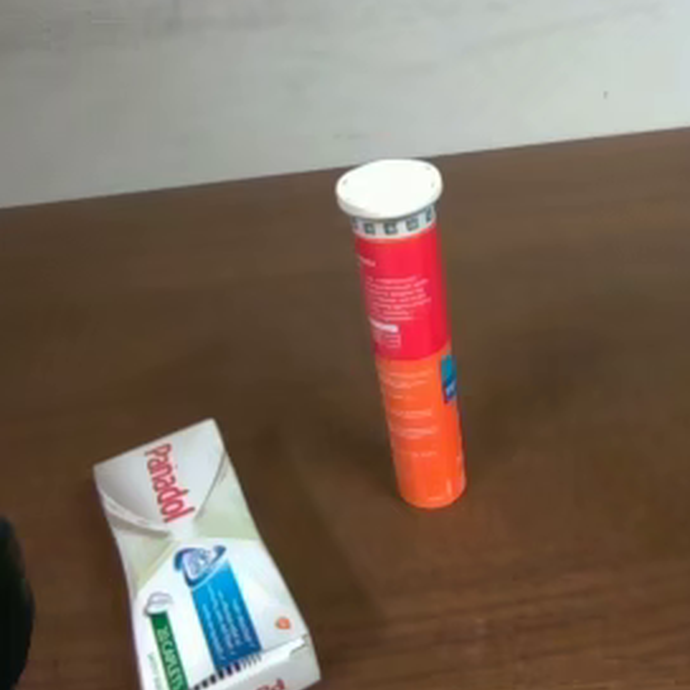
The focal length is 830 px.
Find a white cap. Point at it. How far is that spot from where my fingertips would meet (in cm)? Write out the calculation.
Where the fingertips would meet: pixel (425, 558), depth ≈ 9.5 cm
White cap: pixel (389, 188), depth ≈ 26.7 cm
Forward = object depth - fingertip depth = 26.7 - 9.5 = 17.2 cm
Right of the fingertips ≈ -1.4 cm
Down from the fingertips ≈ -5.9 cm
Distance = sqrt(forward^2 + right^2 + down^2) = sqrt(17.2^2 + (-1.4)^2 + (-5.9)^2) = 18.2 cm
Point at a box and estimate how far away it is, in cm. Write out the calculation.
Pixel: (219, 630)
Edges: (129, 602), (269, 555)
Apparent size = sqrt((269 - 129)^2 + (602 - 555)^2) = 148 px
Real size ≈ 4.6 cm
Depth = focal length * real size / apparent size = 830 * 4.6 / 148 = 25.8 cm
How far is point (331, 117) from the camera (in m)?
0.624
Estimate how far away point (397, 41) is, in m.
0.596
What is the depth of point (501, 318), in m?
0.436
